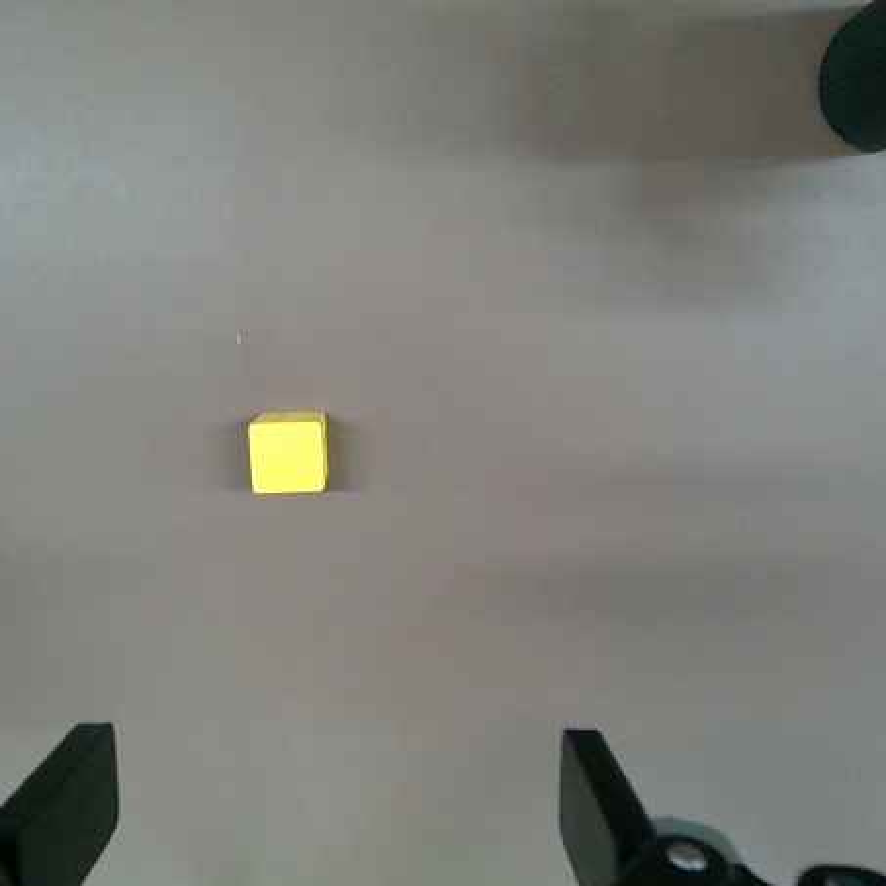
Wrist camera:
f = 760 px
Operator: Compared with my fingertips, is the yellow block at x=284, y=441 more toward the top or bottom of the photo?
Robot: top
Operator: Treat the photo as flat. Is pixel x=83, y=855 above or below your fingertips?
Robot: below
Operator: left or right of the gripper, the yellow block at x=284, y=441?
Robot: left
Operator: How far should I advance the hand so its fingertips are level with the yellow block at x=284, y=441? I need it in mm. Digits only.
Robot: 359
